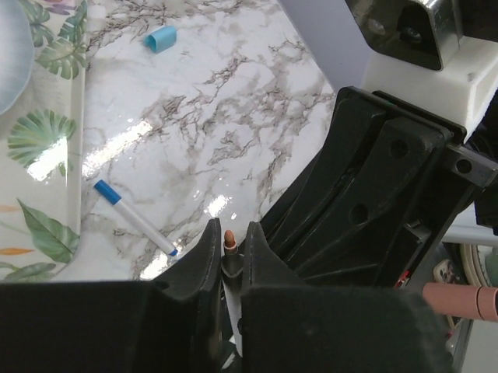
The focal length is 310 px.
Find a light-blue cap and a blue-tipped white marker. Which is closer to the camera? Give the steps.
Light-blue cap: at (161, 39), depth ~ 39.4 cm
Blue-tipped white marker: at (127, 210), depth ~ 34.7 cm
Comparison: 34.7 < 39.4
Answer: blue-tipped white marker
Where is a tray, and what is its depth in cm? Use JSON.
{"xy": [42, 127], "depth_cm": 31.5}
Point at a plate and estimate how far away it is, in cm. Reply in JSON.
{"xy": [16, 44], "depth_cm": 28.0}
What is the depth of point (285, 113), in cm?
52.6
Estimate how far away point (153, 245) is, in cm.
36.5
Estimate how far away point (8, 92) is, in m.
0.269
